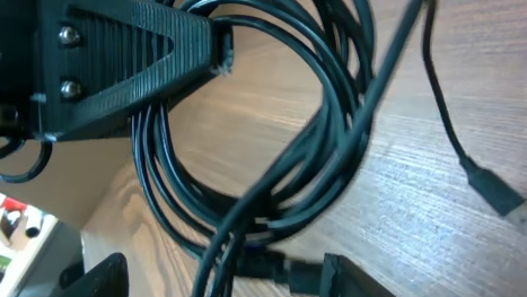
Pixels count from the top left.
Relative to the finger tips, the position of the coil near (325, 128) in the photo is higher.
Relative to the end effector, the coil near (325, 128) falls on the right.
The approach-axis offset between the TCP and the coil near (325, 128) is 30 millimeters.
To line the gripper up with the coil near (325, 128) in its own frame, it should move 29 millimeters right and 28 millimeters up.
